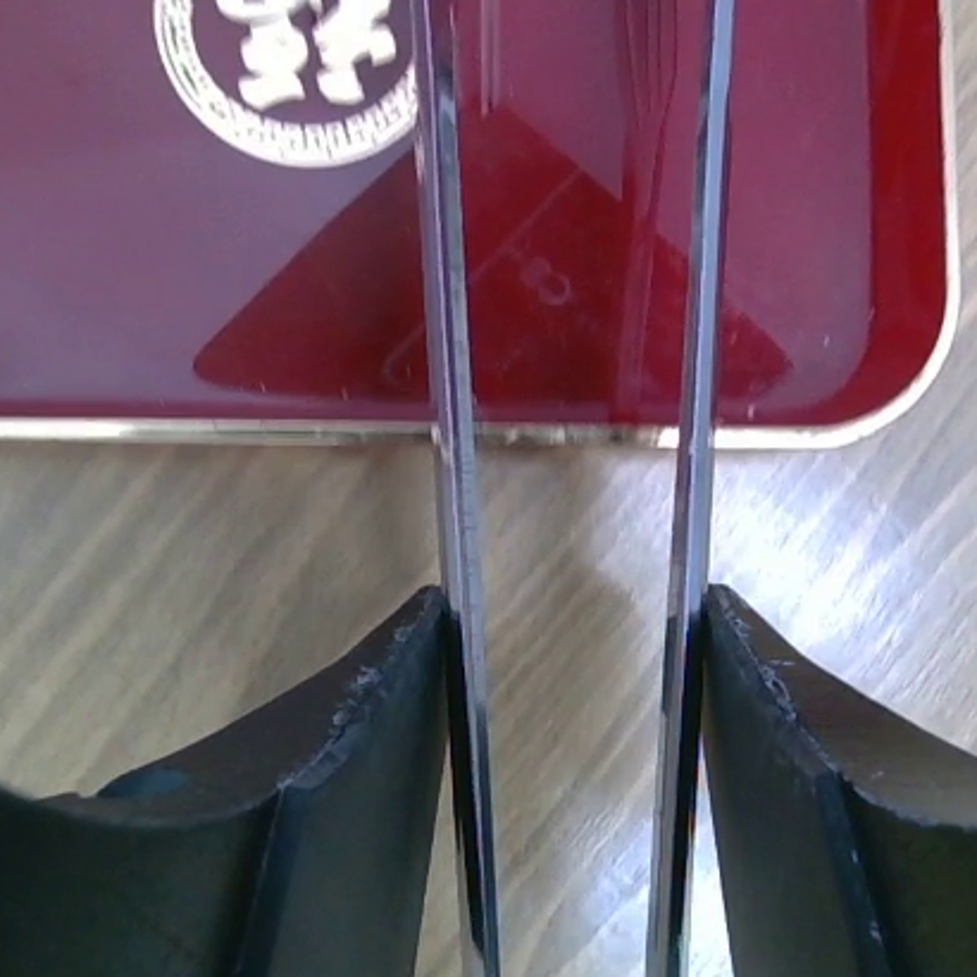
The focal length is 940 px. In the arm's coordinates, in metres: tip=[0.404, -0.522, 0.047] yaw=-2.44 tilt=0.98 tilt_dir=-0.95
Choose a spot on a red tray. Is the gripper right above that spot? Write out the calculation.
Red tray: at (113, 148)
Spot straight below the gripper: (550, 606)
Error right in the image ≈ -0.082 m
Error up in the image ≈ 0.086 m
Image right, in the arm's axes = (cos(yaw), sin(yaw)) = (cos(-2.44), sin(-2.44)) = (-0.764, -0.645)
Image up, in the arm's axes = (-sin(yaw), cos(yaw)) = (0.645, -0.764)
Move = error right × image right + error up × image up = -0.082 × (-0.764, -0.645) + 0.086 × (0.645, -0.764) = (0.118, -0.013) m
Goal = tip + move = (0.404, -0.522) + (0.118, -0.013) = (0.522, -0.535) m
Distance to move = √(0.118² + (-0.013)²) = 0.119 m
Lined up (within 0.02 m)? 0.119 ≥ 0.02, so no
